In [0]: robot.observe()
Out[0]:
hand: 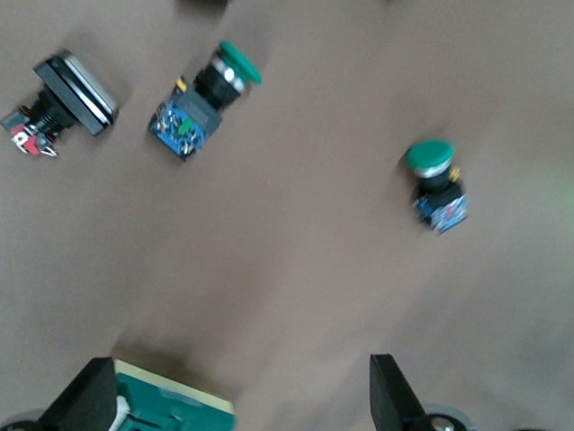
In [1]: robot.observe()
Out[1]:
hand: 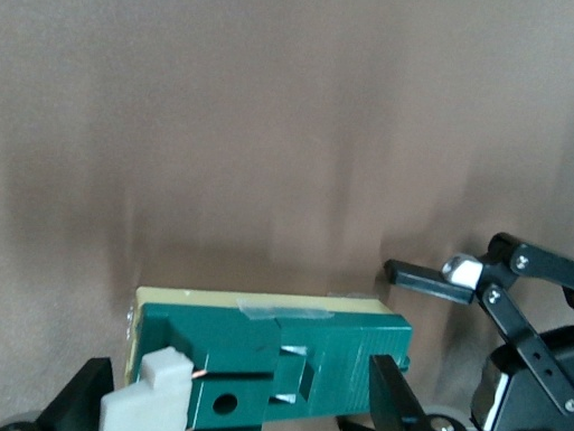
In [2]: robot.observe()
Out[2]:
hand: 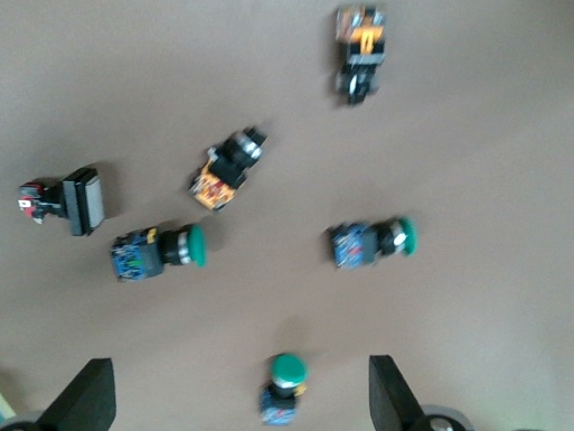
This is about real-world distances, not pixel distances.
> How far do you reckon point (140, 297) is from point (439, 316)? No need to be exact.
33 cm or so.
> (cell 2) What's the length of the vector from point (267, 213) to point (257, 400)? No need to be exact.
Roughly 24 cm.
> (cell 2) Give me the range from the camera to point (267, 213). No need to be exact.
I'd estimate 41 cm.
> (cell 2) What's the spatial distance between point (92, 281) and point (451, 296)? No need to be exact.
Roughly 38 cm in a straight line.
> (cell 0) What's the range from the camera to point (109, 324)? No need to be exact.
It's roughly 34 cm from the lens.
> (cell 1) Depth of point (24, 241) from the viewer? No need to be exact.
It's about 16 cm away.
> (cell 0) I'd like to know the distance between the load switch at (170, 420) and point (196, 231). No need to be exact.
approx 16 cm
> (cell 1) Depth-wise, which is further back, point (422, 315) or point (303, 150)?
Point (422, 315) is deeper.
